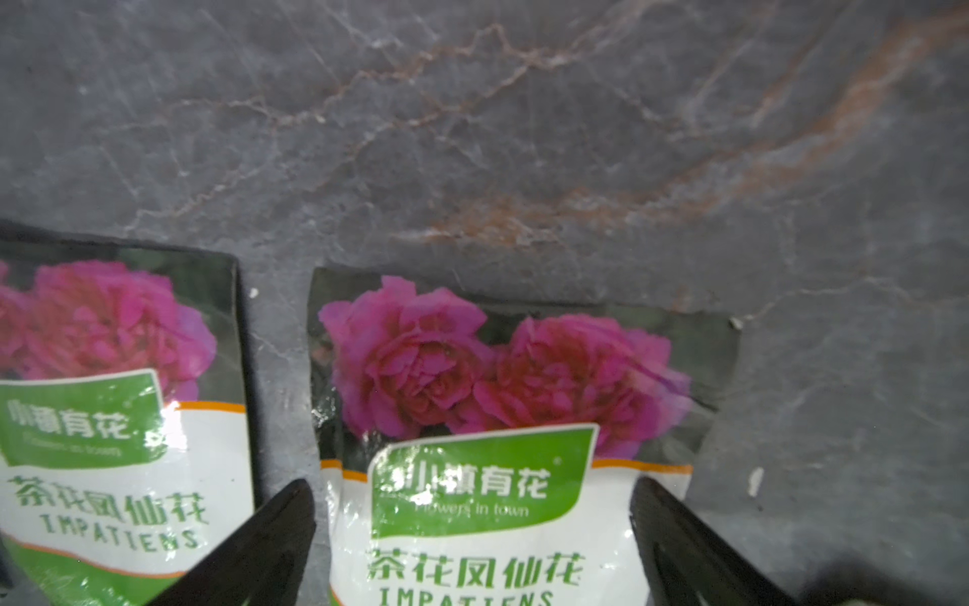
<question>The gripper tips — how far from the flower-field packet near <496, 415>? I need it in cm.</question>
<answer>It's 2.8 centimetres.</answer>
